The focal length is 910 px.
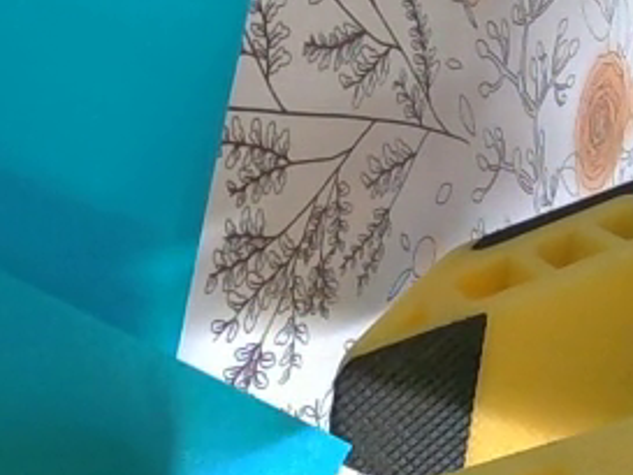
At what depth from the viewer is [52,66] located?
0.342 ft

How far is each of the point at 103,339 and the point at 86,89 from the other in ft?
0.11

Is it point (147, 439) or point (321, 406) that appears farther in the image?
point (321, 406)

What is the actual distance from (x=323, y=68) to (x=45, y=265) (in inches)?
2.44

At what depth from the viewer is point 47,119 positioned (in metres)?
0.10

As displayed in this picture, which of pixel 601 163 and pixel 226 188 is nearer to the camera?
pixel 226 188

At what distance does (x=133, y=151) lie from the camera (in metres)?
0.12

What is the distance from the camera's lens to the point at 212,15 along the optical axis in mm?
126

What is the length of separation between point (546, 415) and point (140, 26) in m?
0.08

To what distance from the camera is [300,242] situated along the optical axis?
0.15m

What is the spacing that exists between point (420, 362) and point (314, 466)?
0.02m

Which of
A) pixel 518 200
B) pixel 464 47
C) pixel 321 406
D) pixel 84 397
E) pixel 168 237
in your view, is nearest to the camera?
pixel 84 397

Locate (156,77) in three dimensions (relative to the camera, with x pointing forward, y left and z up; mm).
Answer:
(119, 21, 21)

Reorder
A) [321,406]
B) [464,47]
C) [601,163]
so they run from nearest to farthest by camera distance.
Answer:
[321,406] < [464,47] < [601,163]

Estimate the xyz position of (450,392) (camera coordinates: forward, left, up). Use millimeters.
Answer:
(129, -18, -21)

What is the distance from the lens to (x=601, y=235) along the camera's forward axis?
0.463ft

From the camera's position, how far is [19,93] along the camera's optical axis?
0.332ft

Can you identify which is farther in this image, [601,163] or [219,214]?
[601,163]

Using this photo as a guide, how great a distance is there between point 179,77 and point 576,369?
69 millimetres

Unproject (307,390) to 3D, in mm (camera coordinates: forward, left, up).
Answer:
(163, 2, -27)

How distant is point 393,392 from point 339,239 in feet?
0.14

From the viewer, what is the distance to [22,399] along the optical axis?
0.305ft

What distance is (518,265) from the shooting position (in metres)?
0.14
